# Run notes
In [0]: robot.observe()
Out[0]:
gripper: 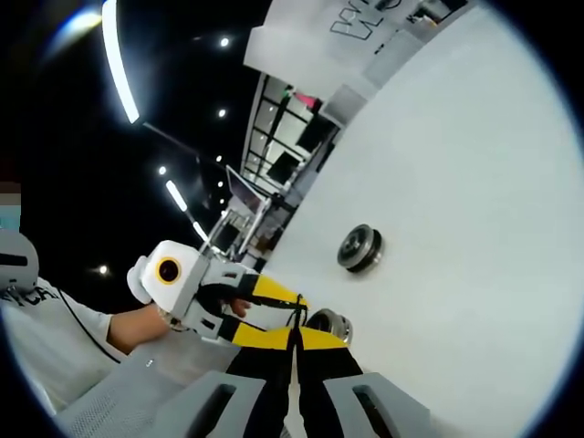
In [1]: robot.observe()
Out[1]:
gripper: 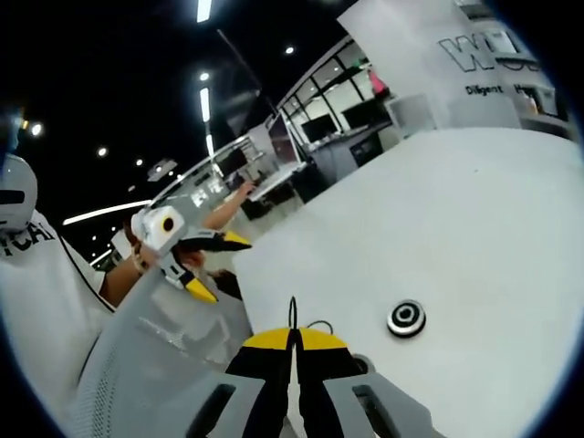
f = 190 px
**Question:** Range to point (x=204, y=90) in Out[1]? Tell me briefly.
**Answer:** Around 6.4 feet.

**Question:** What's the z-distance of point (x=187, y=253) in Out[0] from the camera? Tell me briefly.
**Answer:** Around 0.6 feet.

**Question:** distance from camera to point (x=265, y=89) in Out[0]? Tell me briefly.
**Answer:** 9.3 feet or so.

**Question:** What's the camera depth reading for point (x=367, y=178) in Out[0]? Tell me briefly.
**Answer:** About 0.9 feet.

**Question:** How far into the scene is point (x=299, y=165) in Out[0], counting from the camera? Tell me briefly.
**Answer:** About 9.4 feet.

